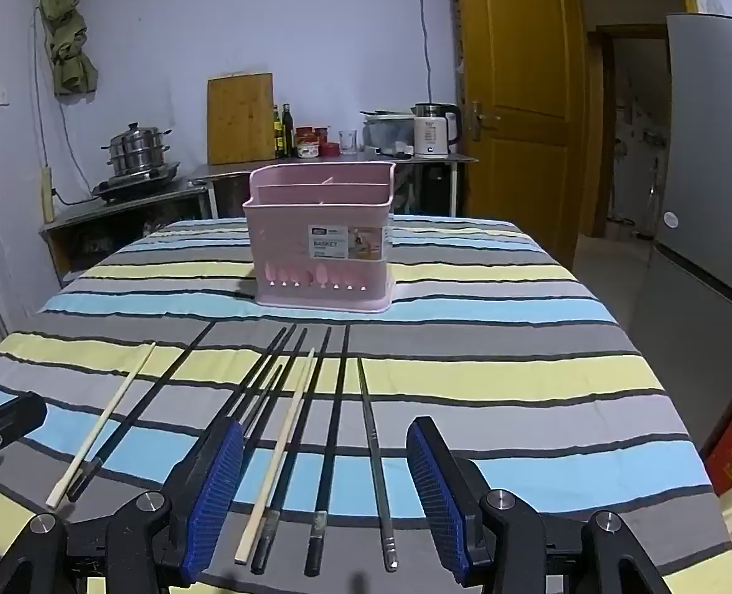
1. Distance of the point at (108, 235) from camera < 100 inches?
Yes.
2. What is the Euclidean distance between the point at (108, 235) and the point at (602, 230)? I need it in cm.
368.3 centimeters.
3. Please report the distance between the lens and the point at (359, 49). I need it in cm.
161.1 centimeters.
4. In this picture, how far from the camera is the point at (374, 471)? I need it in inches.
8.3 inches.
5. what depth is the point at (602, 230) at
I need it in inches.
118.4 inches.
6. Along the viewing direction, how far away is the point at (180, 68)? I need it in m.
1.422 meters.
